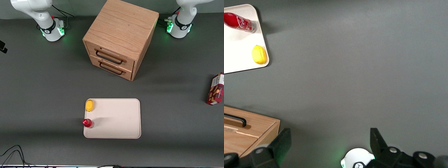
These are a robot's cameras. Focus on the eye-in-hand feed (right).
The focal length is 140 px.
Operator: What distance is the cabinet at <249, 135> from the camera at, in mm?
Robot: About 515 mm.
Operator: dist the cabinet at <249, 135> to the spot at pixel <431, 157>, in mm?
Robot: About 607 mm.
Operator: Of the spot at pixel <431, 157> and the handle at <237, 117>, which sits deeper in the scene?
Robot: The handle at <237, 117>.
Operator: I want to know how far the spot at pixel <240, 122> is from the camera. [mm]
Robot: About 576 mm.
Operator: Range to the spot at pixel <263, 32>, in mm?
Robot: About 600 mm.
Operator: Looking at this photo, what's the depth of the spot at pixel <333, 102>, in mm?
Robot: About 668 mm.
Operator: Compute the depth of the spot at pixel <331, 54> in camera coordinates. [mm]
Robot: About 623 mm.
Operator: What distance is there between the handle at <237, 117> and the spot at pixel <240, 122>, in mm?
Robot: About 27 mm.
